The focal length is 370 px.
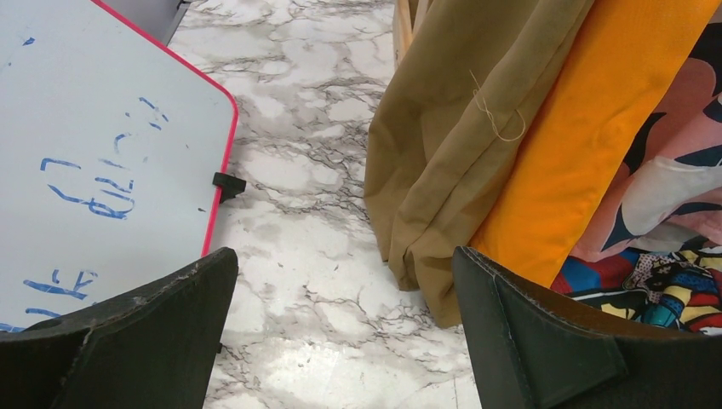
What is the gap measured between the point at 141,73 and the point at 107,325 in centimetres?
32.4

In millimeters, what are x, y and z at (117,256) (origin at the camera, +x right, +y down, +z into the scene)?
(-187, 36, 276)

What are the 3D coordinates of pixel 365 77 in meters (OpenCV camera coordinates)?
(0.002, -0.178, 0.499)

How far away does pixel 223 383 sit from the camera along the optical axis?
0.310 metres

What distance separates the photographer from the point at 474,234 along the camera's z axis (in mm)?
319

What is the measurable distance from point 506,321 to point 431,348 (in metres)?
0.259

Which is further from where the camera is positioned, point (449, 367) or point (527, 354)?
point (449, 367)

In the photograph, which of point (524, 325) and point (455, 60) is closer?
point (524, 325)

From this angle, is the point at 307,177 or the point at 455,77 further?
the point at 307,177

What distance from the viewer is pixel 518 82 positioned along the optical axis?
195 millimetres

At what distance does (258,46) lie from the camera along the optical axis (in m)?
0.517

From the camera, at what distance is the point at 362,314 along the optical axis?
0.346 m

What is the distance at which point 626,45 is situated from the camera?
16.9 cm

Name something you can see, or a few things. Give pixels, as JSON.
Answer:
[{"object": "tan-brown shorts", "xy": [442, 145]}]

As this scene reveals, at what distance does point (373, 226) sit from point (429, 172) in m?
0.127

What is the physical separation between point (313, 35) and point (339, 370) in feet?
1.483

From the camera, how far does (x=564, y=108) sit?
200 mm

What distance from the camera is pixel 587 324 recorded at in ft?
0.235
